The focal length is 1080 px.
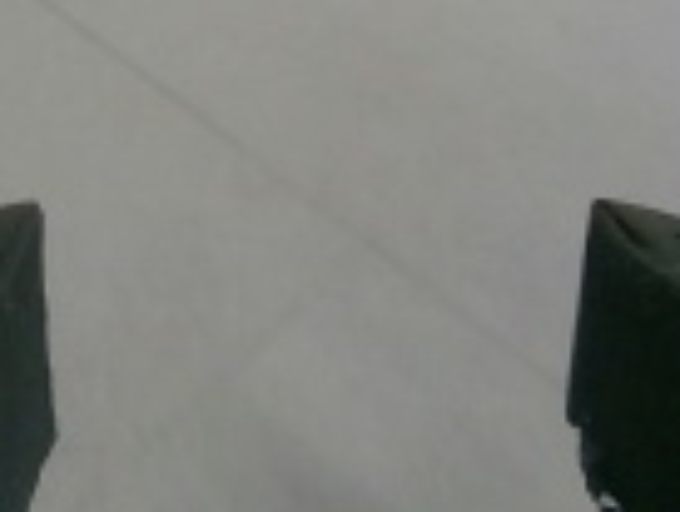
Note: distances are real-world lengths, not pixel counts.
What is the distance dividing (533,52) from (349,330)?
67 mm

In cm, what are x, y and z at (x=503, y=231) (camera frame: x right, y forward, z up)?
(2.6, 17.8, 0.4)

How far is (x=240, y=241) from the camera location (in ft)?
0.576

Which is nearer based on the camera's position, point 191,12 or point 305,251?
point 305,251

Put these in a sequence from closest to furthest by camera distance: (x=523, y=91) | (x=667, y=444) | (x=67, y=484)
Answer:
1. (x=667, y=444)
2. (x=67, y=484)
3. (x=523, y=91)

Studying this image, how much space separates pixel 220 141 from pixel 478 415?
6.5 centimetres

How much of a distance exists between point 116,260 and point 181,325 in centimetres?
1.6

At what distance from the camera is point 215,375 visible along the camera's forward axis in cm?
16.3

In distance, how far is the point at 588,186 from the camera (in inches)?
7.24

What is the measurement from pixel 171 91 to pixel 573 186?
7.2 centimetres

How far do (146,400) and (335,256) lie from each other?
1.51 inches

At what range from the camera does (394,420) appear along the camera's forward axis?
160 millimetres

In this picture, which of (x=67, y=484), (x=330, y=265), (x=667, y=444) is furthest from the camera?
(x=330, y=265)

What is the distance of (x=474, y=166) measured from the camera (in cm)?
18.5

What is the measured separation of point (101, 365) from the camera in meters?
0.163

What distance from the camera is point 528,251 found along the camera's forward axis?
0.177 metres

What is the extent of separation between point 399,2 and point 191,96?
4.5cm

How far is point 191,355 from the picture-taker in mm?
164

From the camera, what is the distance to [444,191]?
0.599ft

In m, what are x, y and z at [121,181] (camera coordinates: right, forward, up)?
(-0.038, 0.181, 0.013)

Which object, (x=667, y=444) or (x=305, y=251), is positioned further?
(x=305, y=251)

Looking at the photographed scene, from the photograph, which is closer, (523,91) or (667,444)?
(667,444)

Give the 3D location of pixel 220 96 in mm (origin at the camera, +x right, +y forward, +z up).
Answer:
(-22, 192, 29)
